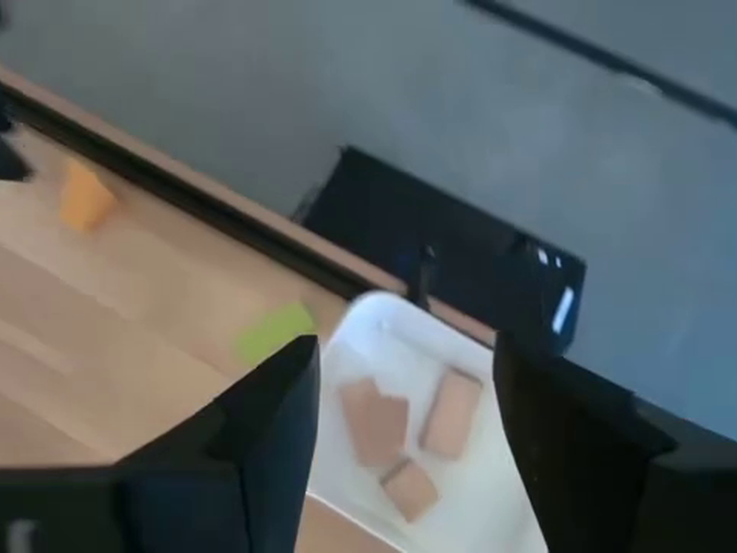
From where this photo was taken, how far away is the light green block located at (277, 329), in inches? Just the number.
15.9
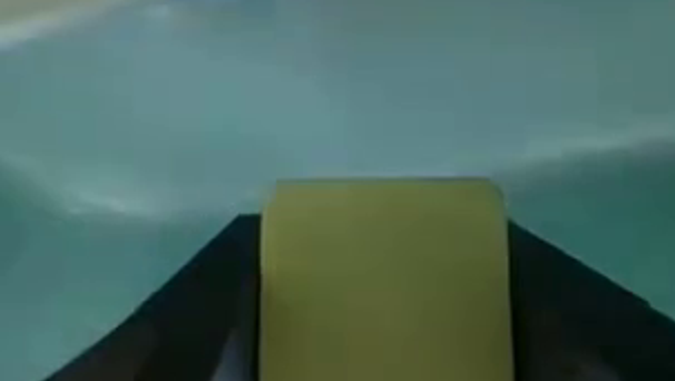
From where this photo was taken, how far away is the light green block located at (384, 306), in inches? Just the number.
3.4
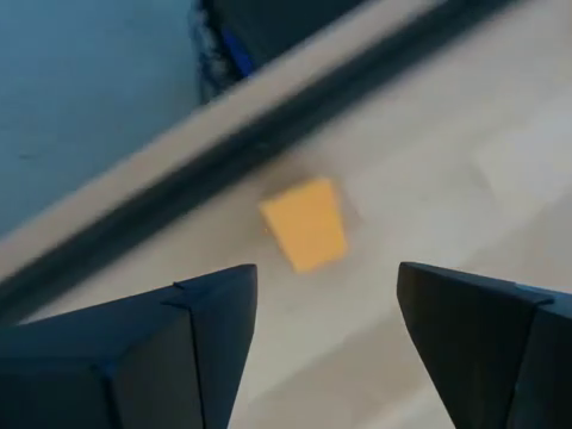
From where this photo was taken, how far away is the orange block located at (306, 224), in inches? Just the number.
7.6
